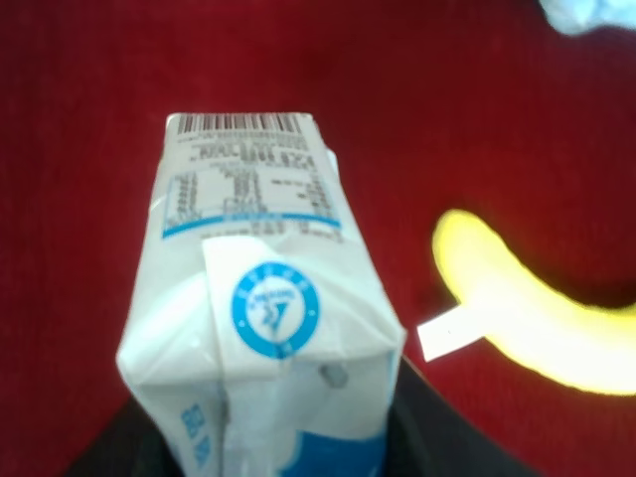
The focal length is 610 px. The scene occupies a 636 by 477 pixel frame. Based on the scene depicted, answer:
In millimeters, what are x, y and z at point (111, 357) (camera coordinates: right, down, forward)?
(-121, 60, 349)

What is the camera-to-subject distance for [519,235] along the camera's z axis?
0.379 metres

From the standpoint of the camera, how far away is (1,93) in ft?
1.186

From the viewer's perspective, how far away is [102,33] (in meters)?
0.370

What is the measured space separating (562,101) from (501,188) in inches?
2.85

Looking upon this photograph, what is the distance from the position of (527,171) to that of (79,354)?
29.0cm

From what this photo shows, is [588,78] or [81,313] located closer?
[81,313]

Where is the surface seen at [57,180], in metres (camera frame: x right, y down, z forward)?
(-0.156, -0.041, 0.359)

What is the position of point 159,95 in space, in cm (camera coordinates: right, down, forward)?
(-9.9, -9.4, 37.0)

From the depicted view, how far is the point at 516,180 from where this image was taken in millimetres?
385

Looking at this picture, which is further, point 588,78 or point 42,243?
point 588,78

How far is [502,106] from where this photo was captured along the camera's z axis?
1.284 ft

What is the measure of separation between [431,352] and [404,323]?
23 mm

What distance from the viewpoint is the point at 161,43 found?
37.3 cm

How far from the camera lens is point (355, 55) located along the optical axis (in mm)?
386

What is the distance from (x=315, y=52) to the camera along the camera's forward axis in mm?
384

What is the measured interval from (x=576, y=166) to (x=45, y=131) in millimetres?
326

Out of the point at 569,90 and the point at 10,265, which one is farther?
the point at 569,90

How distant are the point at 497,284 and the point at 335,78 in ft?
0.527

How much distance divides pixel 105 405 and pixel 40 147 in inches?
6.08

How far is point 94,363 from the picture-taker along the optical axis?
0.348 meters
